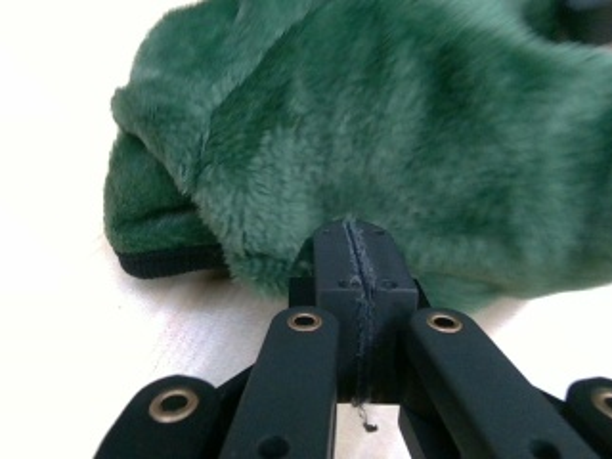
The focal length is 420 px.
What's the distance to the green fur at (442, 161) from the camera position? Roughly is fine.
11 cm
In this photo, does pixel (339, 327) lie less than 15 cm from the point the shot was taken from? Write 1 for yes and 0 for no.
1
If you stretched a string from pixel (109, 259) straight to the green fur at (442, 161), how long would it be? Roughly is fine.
11 cm
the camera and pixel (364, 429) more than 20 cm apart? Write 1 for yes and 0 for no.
0
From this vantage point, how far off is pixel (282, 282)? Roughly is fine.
10 cm
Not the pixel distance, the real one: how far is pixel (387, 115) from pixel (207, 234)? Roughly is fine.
6 cm
